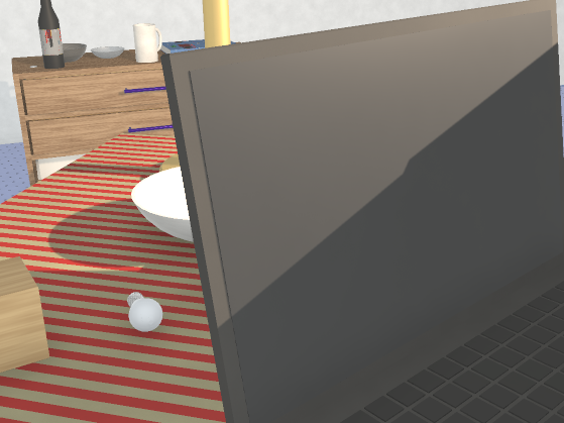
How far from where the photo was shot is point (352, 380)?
0.423m

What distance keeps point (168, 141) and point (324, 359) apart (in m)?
0.590

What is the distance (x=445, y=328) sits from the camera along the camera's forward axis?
0.478 m

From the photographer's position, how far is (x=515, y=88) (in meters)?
0.503

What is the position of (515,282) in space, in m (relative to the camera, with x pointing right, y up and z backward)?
(0.173, -0.052, -0.528)

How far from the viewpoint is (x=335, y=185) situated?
1.306ft

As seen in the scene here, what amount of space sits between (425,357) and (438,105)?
159mm

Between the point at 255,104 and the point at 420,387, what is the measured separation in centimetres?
19.4

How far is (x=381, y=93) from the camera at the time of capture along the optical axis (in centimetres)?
41.5

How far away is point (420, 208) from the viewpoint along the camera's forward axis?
1.469 ft

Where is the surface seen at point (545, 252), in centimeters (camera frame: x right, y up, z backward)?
(20.4, -3.2, -55.1)

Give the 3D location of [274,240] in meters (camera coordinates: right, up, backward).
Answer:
(-0.004, -0.015, -0.374)

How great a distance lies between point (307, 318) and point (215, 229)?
8.1 centimetres

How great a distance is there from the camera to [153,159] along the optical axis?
0.876m

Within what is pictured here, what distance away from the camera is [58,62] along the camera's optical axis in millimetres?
2172

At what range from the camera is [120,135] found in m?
0.972

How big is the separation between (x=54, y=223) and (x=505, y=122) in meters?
0.430
